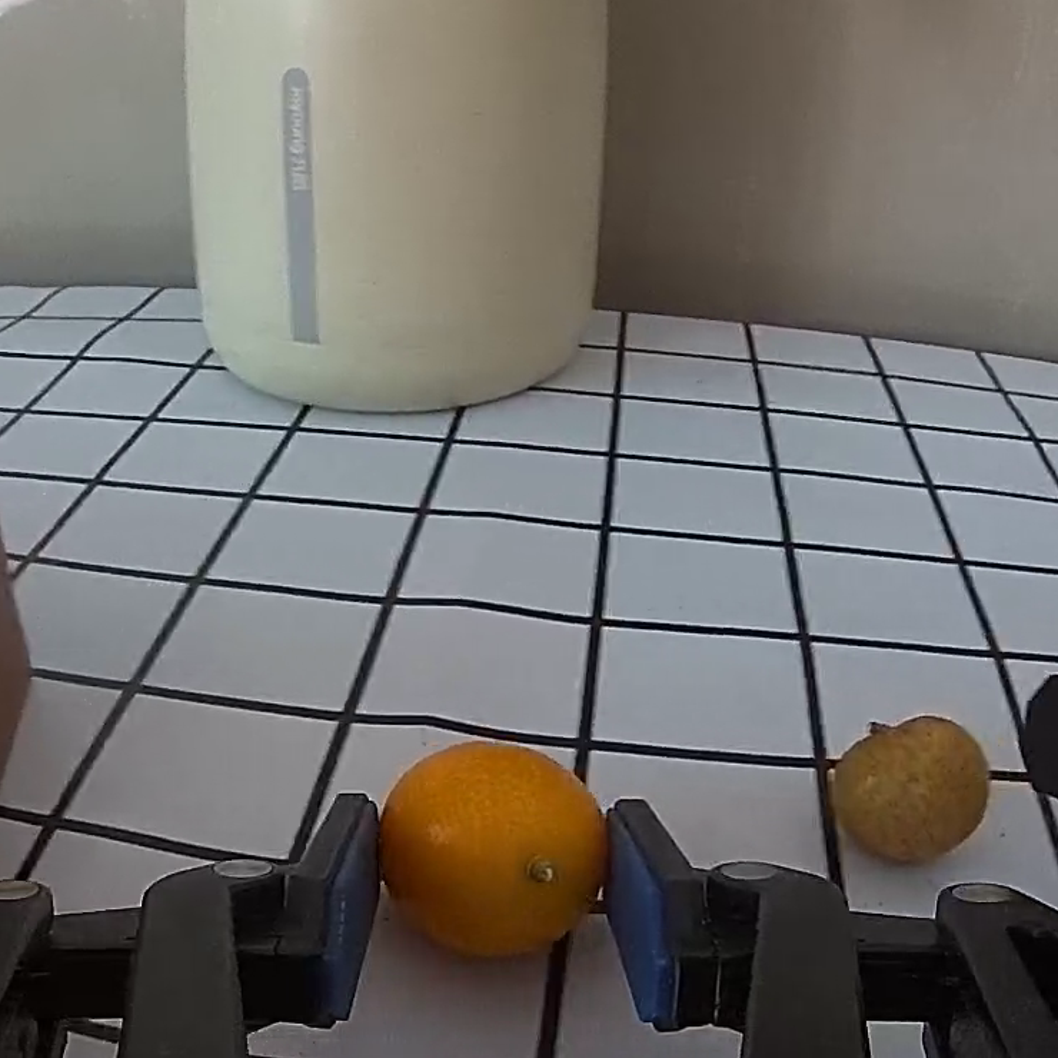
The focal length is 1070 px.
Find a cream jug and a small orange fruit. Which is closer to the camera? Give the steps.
Cream jug: pixel (396, 39), depth ≈ 26.3 cm
Small orange fruit: pixel (492, 847), depth ≈ 13.9 cm
Compare the depths: 13.9 < 26.3
Answer: small orange fruit
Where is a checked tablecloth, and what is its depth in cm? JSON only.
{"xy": [782, 554], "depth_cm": 26.6}
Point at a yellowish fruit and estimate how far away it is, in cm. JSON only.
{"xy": [911, 789], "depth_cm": 17.0}
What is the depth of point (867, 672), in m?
0.227
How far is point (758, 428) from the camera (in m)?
0.326
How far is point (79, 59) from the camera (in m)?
0.413
